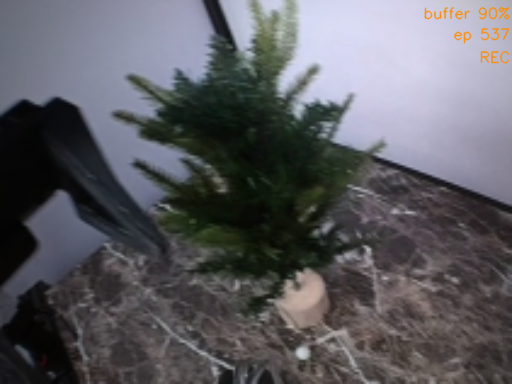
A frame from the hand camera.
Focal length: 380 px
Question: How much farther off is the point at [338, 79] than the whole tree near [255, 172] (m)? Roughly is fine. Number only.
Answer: 0.41

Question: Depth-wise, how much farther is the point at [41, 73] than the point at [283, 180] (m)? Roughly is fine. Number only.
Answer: 0.34

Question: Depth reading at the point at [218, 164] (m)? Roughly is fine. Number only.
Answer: 0.31

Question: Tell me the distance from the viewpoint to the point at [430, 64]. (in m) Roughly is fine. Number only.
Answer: 0.54

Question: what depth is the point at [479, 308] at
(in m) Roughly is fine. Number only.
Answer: 0.44

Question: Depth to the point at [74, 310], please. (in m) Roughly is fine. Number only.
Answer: 0.69

